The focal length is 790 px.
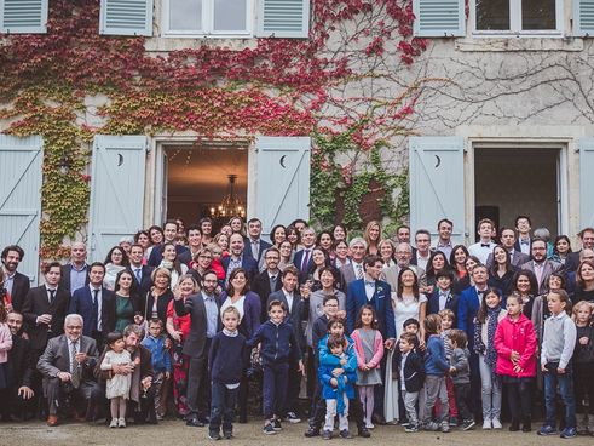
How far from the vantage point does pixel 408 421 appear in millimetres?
7281

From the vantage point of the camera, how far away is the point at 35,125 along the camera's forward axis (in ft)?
32.8

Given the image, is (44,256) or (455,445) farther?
(44,256)

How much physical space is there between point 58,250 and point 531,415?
5.90 meters

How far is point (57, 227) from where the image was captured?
9.88 metres

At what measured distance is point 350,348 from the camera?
689cm

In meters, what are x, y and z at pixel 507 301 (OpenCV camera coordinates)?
(1.97, 0.73, 7.29)

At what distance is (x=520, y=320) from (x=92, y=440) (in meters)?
3.89

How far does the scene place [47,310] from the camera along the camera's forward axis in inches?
312

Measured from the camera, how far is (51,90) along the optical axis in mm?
10048

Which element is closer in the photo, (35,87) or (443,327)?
(443,327)

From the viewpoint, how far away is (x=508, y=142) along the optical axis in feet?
32.2

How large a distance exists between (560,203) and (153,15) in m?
5.74

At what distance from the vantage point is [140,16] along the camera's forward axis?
10054 mm

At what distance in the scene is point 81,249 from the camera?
27.1ft

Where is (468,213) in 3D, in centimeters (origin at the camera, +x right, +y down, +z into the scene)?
(214, -11, 972)

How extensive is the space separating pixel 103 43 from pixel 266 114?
7.45 feet

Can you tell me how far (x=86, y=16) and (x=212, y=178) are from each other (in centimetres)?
627

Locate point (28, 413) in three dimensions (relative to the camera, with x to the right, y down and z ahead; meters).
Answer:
(-2.64, 1.87, 7.86)

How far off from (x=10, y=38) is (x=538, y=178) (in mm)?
9776

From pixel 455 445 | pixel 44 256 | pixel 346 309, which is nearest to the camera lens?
pixel 455 445

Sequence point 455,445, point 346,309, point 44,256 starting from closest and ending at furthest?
point 455,445, point 346,309, point 44,256

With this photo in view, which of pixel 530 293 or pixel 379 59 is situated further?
pixel 379 59
